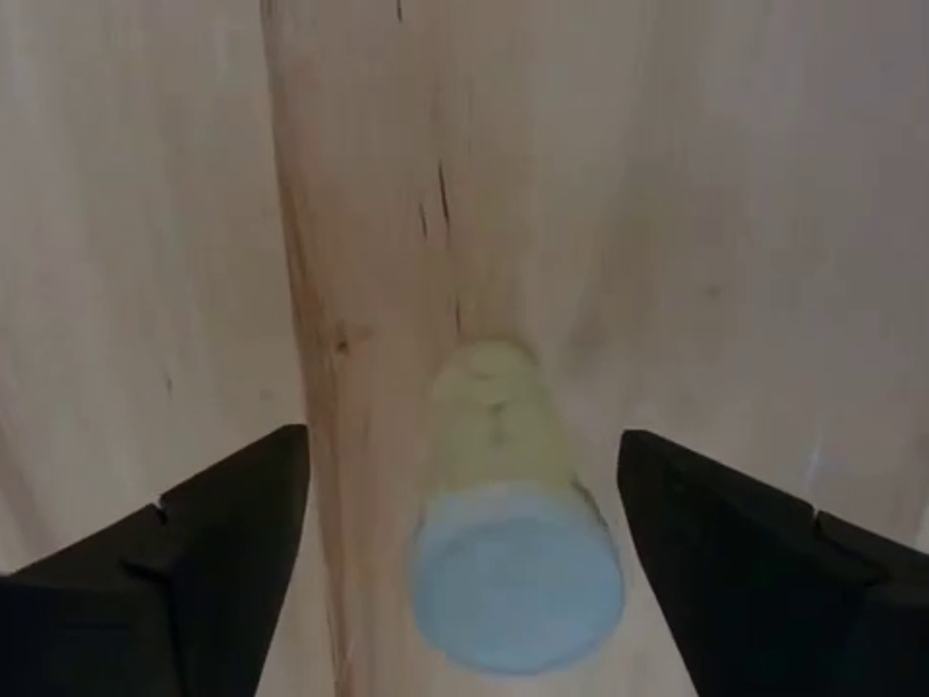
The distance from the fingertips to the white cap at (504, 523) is 4.0 centimeters.
